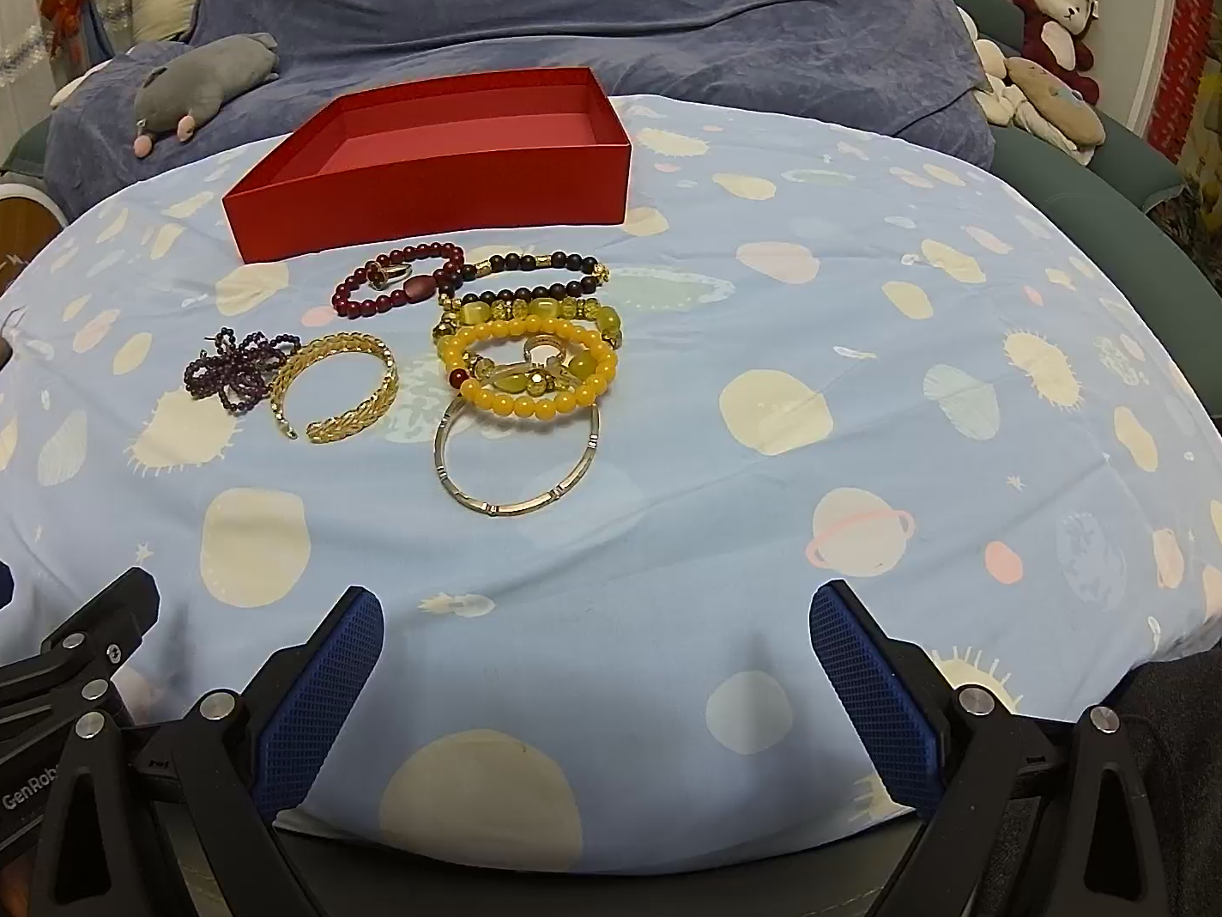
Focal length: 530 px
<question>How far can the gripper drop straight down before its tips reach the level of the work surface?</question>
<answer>2.1 centimeters</answer>
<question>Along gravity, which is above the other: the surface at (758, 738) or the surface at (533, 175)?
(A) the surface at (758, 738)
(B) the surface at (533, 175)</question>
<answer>(B)</answer>
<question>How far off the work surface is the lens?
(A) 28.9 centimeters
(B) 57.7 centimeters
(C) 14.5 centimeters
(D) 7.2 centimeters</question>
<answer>(C)</answer>
